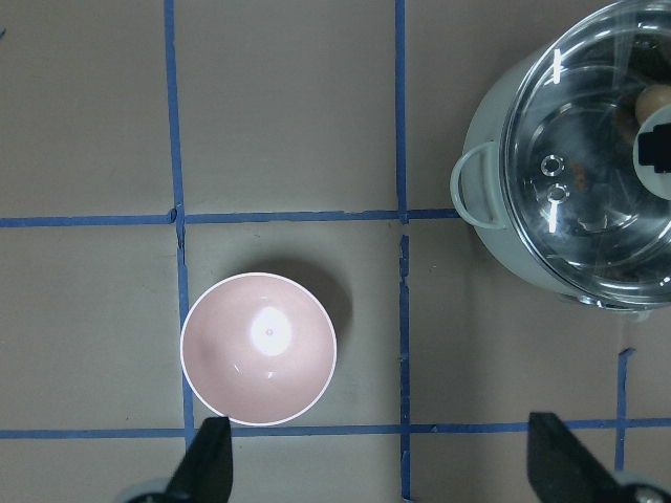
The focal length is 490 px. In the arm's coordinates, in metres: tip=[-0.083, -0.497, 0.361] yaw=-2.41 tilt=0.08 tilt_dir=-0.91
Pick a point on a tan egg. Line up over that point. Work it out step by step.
Tan egg: at (655, 96)
Spot straight below the gripper: (351, 293)
Gap right in the picture ≈ 0.279 m
Gap up in the picture ≈ 0.184 m
Picture right, in the arm's axes = (cos(yaw), sin(yaw)) = (cos(-2.41), sin(-2.41)) = (-0.744, -0.668)
Picture up, in the arm's axes = (-sin(yaw), cos(yaw)) = (0.668, -0.744)
Move = gap right * picture right + gap up * picture up = 0.279 * (-0.744, -0.668) + 0.184 * (0.668, -0.744) = (-0.085, -0.323) m
New position = tip + move = (-0.083, -0.497) + (-0.085, -0.323) = (-0.168, -0.820) m
Length of the move = sqrt((-0.085)^2 + (-0.323)^2) = 0.334 m
Lined up before moving (within 0.02 m)? 0.334 >= 0.02, so no
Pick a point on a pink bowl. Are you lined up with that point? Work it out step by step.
Pink bowl: at (257, 348)
Spot straight below the gripper: (351, 293)
Gap right in the picture ≈ -0.103 m
Gap up in the picture ≈ -0.057 m
Picture right, in the arm's axes = (cos(yaw), sin(yaw)) = (cos(-2.41), sin(-2.41)) = (-0.744, -0.668)
Picture up, in the arm's axes = (-sin(yaw), cos(yaw)) = (0.668, -0.744)
Move = gap right * picture right + gap up * picture up = -0.103 * (-0.744, -0.668) + (-0.057) * (0.668, -0.744) = (0.039, 0.111) m
New position = tip + move = (-0.083, -0.497) + (0.039, 0.111) = (-0.044, -0.386) m
Length of the move = sqrt(0.039^2 + 0.111^2) = 0.118 m
Lined up (within 0.02 m)? 0.118 >= 0.02, so no
